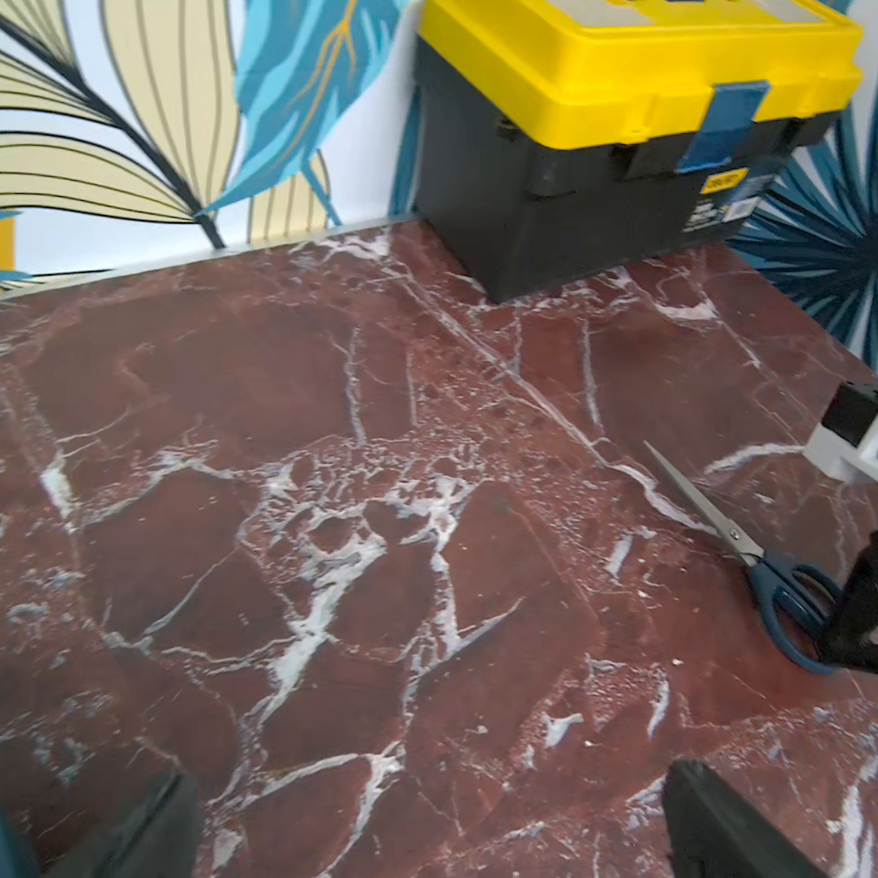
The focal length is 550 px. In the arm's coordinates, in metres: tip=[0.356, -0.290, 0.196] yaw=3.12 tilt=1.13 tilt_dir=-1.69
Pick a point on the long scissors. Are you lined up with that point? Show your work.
Long scissors: at (785, 583)
Where the gripper would land if lowered straight down: (349, 865)
Error right in the picture ≈ 0.258 m
Error up in the picture ≈ 0.140 m
Picture right, in the arm's axes = (cos(yaw), sin(yaw)) = (cos(3.12), sin(3.12)) = (-1.000, 0.022)
Picture up, in the arm's axes = (-sin(yaw), cos(yaw)) = (-0.022, -1.000)
Move = error right × picture right + error up × picture up = 0.258 × (-1.000, 0.022) + 0.140 × (-0.022, -1.000) = (-0.261, -0.134) m
Goal = tip + move = (0.356, -0.290) + (-0.261, -0.134) = (0.095, -0.424) m
Length of the move = √((-0.261)² + (-0.134)²) = 0.293 m
Lined up (within 0.02 m)? 0.293 ≥ 0.02, so no
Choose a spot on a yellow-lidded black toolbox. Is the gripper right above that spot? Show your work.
Yellow-lidded black toolbox: at (623, 113)
Where the gripper would land if lowered straight down: (349, 865)
Error right in the picture ≈ 0.130 m
Error up in the picture ≈ 0.371 m
Picture right, in the arm's axes = (cos(yaw), sin(yaw)) = (cos(3.12), sin(3.12)) = (-1.000, 0.022)
Picture up, in the arm's axes = (-sin(yaw), cos(yaw)) = (-0.022, -1.000)
Move = error right × picture right + error up × picture up = 0.130 × (-1.000, 0.022) + 0.371 × (-0.022, -1.000) = (-0.138, -0.368) m
Goal = tip + move = (0.356, -0.290) + (-0.138, -0.368) = (0.218, -0.658) m
Length of the move = √((-0.138)² + (-0.368)²) = 0.393 m
Lined up (within 0.02 m)? 0.393 ≥ 0.02, so no
